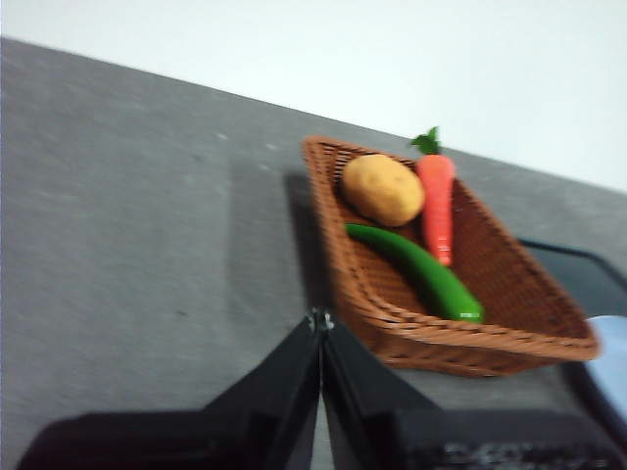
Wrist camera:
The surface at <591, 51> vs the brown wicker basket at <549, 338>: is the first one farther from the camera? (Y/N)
Y
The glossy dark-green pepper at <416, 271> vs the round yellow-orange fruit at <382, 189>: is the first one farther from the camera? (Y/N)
N
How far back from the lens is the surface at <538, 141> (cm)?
93.0cm
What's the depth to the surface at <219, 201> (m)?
0.431m
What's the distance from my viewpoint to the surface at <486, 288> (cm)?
40.1cm
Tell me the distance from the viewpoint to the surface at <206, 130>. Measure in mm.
567mm
